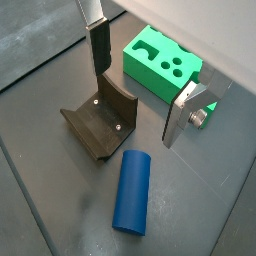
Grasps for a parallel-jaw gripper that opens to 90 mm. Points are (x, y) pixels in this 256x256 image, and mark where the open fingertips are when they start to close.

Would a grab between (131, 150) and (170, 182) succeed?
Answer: No

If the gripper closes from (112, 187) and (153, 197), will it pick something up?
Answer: Yes

